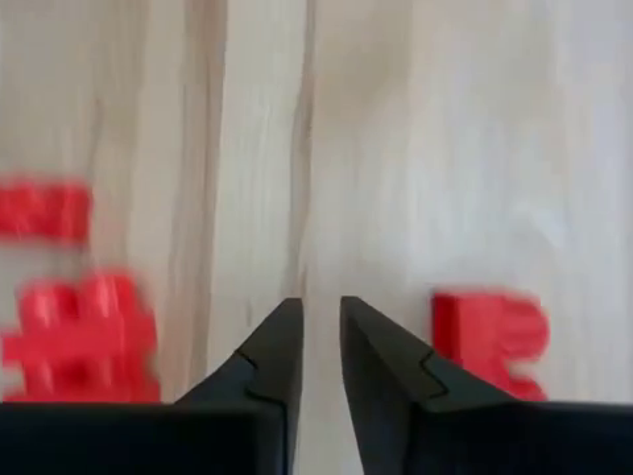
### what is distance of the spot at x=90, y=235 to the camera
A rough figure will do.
about 21 centimeters

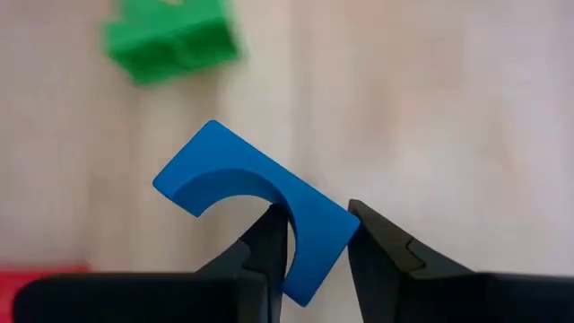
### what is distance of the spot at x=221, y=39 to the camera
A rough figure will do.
about 15 centimeters

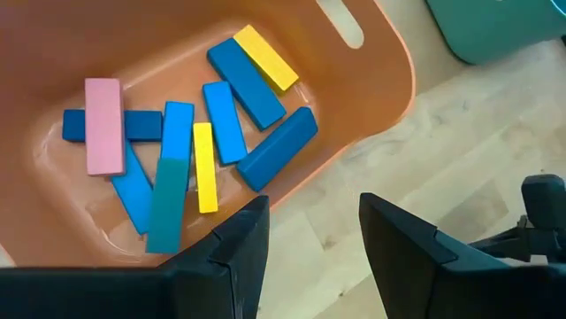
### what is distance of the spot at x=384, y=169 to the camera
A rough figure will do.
about 32 centimeters

